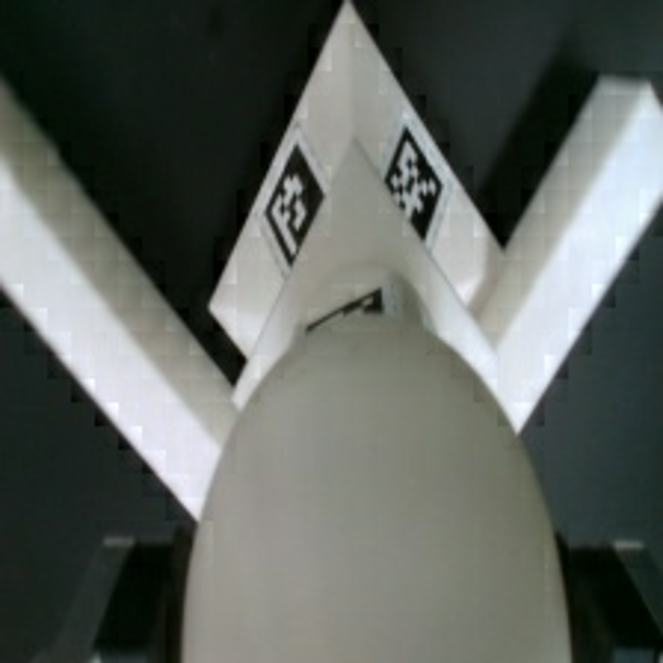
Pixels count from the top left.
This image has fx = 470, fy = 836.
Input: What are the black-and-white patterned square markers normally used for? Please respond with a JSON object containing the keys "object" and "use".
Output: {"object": "black-and-white patterned square marker", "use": "allowing a camera system to identify an object and track its position and orientation"}
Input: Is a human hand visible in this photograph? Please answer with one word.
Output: No
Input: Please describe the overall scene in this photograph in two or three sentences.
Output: A large, smooth, rounded pale object fills the lower centre of the view, with dark gripper parts visible on either side of it. Behind it is a white angular object bearing black-and-white patterned markers, flanked by a pale bar on each side. The background surface is very dark.
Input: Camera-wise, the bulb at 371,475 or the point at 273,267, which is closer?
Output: The bulb at 371,475.
